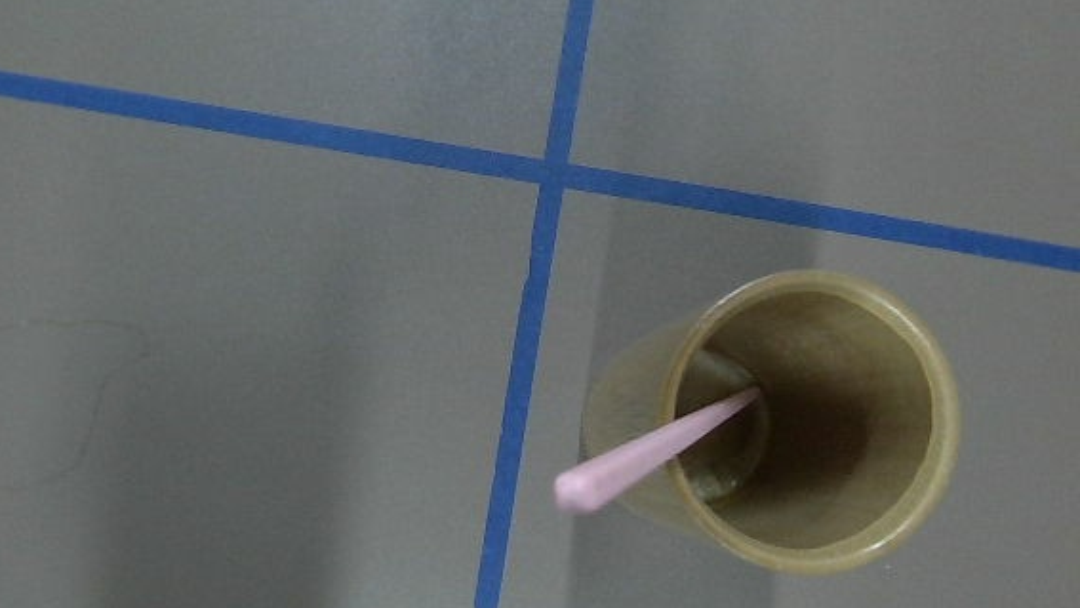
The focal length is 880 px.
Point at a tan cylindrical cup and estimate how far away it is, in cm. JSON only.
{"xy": [833, 467], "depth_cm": 29.2}
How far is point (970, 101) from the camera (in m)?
0.37
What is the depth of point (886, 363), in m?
0.25
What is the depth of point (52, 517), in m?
0.35
